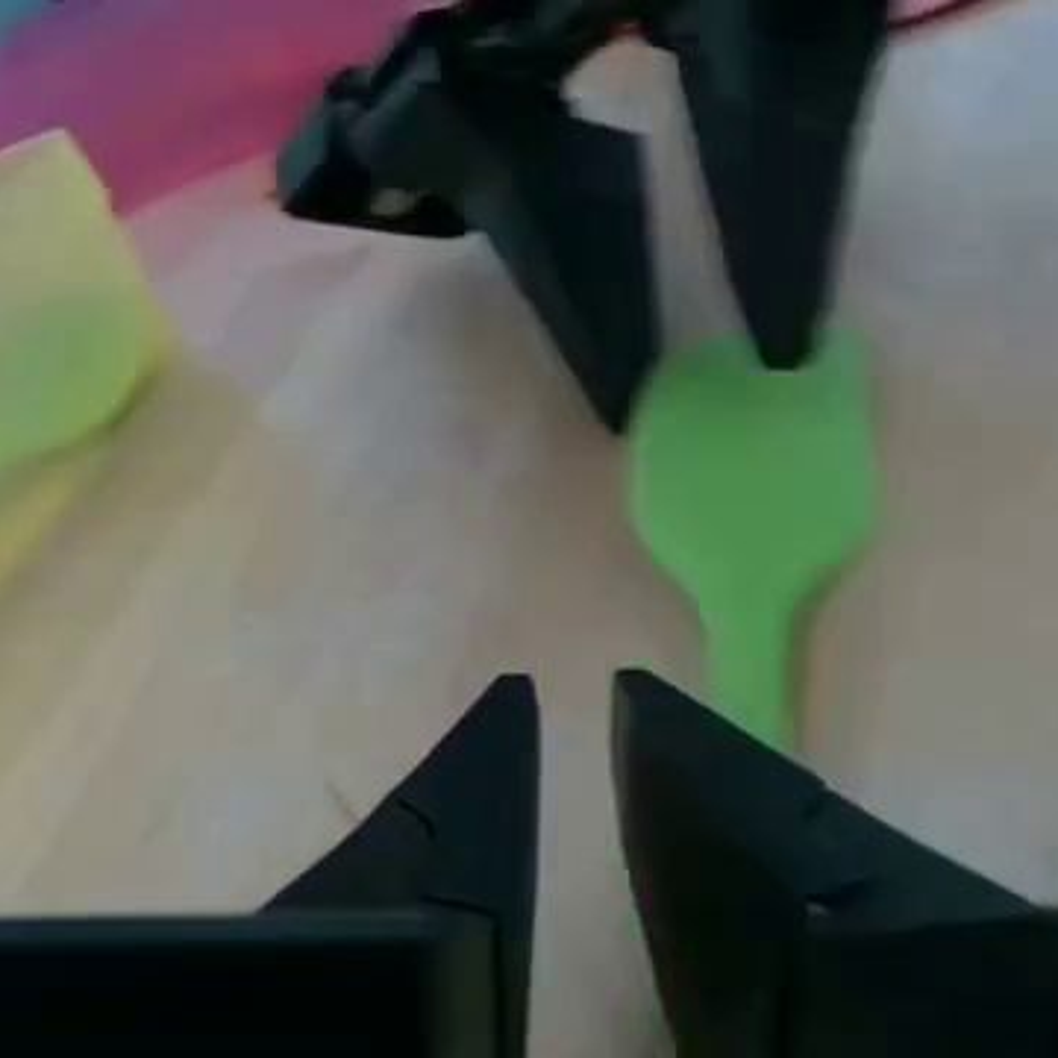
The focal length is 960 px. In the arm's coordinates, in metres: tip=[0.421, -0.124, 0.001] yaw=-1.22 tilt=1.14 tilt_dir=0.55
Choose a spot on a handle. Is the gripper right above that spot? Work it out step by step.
Handle: pixel (756, 653)
Going straight down, the gripper lands at: (608, 778)
Error right in the image ≈ 0.022 m
Error up in the image ≈ 0.010 m
Image right, in the arm's axes = (cos(yaw), sin(yaw)) = (cos(-1.22), sin(-1.22)) = (0.344, -0.939)
Image up, in the arm's axes = (-sin(yaw), cos(yaw)) = (0.939, 0.344)
Move = error right × image right + error up × image up = 0.022 × (0.344, -0.939) + 0.010 × (0.939, 0.344) = (0.017, -0.017) m
Goal = tip + move = (0.421, -0.124) + (0.017, -0.017) = (0.438, -0.141) m
Distance to move = √(0.017² + (-0.017)²) = 0.024 m
Lined up (within 0.02 m)? 0.024 ≥ 0.02, so no
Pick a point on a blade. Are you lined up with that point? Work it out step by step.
Blade: pixel (759, 474)
Going straight down, the gripper lands at: (608, 778)
Error right in the image ≈ 0.028 m
Error up in the image ≈ 0.042 m
Image right, in the arm's axes = (cos(yaw), sin(yaw)) = (cos(-1.22), sin(-1.22)) = (0.344, -0.939)
Image up, in the arm's axes = (-sin(yaw), cos(yaw)) = (0.939, 0.344)
Move = error right × image right + error up × image up = 0.028 × (0.344, -0.939) + 0.042 × (0.939, 0.344) = (0.049, -0.012) m
Goal = tip + move = (0.421, -0.124) + (0.049, -0.012) = (0.470, -0.136) m
Distance to move = √(0.049² + (-0.012)²) = 0.050 m
Lined up (within 0.02 m)? 0.050 ≥ 0.02, so no
